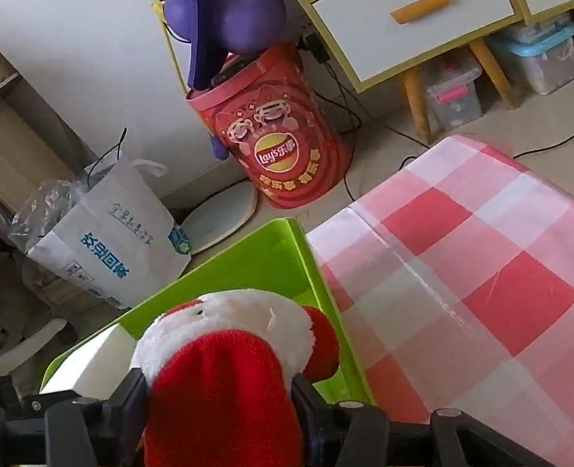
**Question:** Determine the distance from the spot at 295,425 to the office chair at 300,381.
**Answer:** This photo doesn't show any office chair.

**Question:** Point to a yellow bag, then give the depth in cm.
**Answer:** I can't tell, because I don't see any yellow bag.

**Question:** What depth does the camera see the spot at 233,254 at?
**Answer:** Its depth is about 32.0 cm.

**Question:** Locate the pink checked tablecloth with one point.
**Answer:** 513,293

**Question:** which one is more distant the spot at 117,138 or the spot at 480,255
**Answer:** The more distant is the spot at 117,138.

